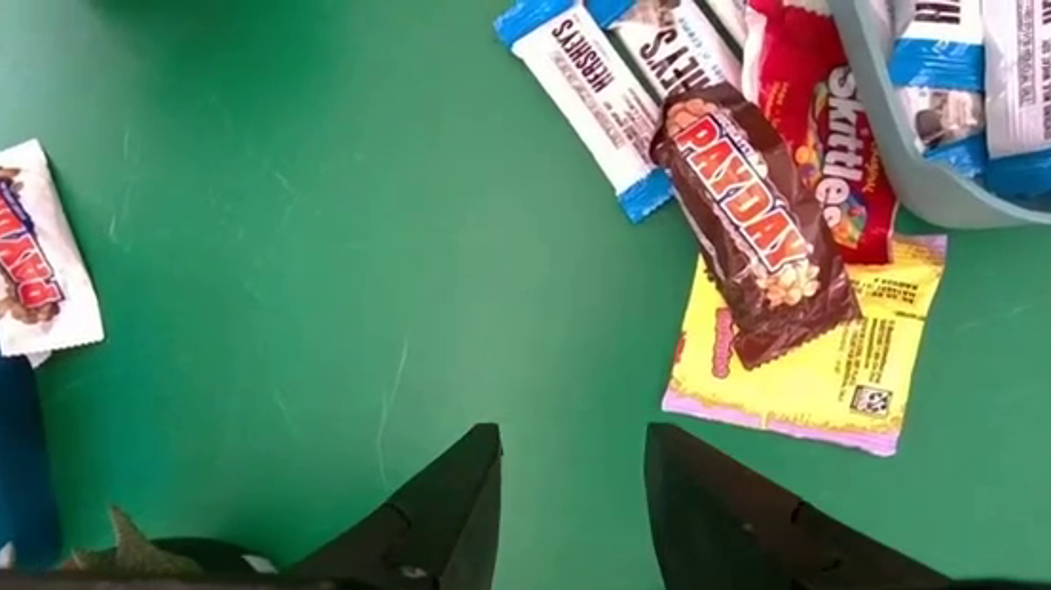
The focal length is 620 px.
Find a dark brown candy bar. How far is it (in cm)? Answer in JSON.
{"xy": [750, 205], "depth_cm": 19.3}
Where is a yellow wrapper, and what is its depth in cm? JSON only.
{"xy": [826, 395], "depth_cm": 21.4}
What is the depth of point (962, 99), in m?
0.196
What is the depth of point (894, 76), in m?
0.196
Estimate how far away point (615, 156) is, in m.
0.228
